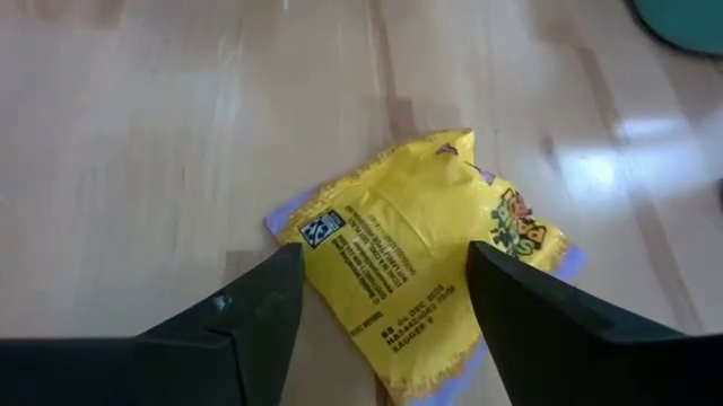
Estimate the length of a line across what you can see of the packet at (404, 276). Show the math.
Physical size ≈ 7.1 cm
Opposite edges: (341, 322), (519, 193)
Apparent size = √((519 - 341)² + (322 - 193)²) = 220 px
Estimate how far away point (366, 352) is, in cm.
10.4
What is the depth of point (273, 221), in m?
0.115
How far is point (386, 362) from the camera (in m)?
0.103
